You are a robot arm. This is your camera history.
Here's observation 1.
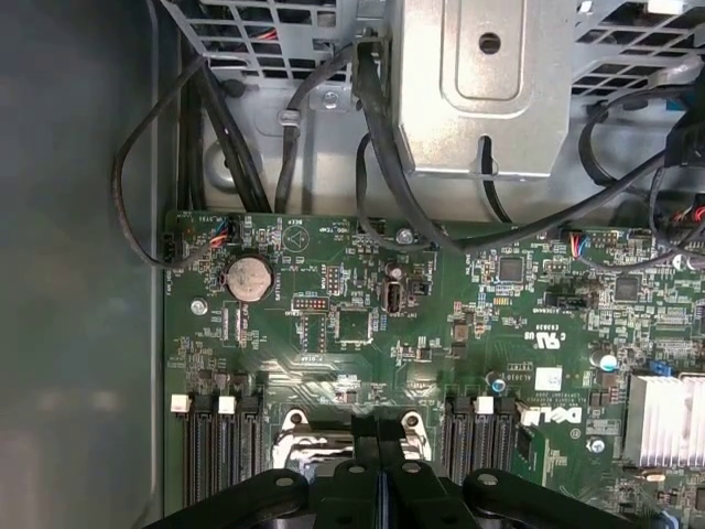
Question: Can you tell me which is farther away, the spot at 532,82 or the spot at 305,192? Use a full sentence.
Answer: Of the spot at 532,82 and the spot at 305,192, the more distant from the viewpoint is the spot at 305,192.

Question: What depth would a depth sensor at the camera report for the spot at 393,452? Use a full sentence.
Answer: From where the picture was taken, the spot at 393,452 is about 130 millimeters away.

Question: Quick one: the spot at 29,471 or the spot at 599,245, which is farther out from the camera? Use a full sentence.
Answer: In this photo, of the spot at 599,245 and the spot at 29,471, the more distant one is the spot at 599,245.

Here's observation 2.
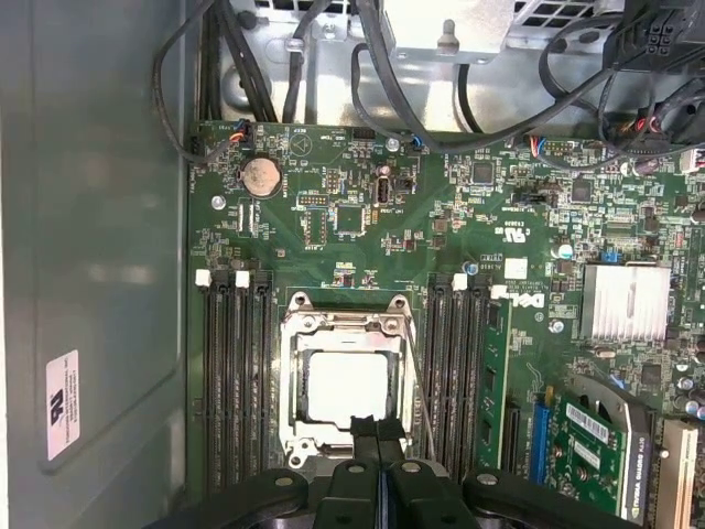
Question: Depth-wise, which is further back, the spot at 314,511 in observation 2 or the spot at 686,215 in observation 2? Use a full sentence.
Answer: Checking the spot at 314,511 in observation 2 against the spot at 686,215 in observation 2, the farther from the camera turns out to be the spot at 686,215 in observation 2.

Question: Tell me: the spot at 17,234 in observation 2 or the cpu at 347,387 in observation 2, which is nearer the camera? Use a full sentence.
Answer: Between the spot at 17,234 in observation 2 and the cpu at 347,387 in observation 2, the one closer to the camera is the spot at 17,234 in observation 2.

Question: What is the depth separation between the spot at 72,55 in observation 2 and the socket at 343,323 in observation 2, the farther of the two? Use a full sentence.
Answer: The depth of the socket at 343,323 in observation 2 exceeds that of the spot at 72,55 in observation 2 by 113 millimeters.

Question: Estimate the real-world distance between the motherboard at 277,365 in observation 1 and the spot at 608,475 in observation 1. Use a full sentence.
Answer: The segment joining the motherboard at 277,365 in observation 1 and the spot at 608,475 in observation 1 has a length of 177 millimeters.

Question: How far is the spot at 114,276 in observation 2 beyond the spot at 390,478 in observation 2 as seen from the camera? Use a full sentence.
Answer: The depth gap between the spot at 390,478 in observation 2 and the farther spot at 114,276 in observation 2 is 57 millimeters.

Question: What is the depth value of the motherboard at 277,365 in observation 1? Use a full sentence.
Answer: Looking through the camera, the motherboard at 277,365 in observation 1 is about 208 millimeters away.

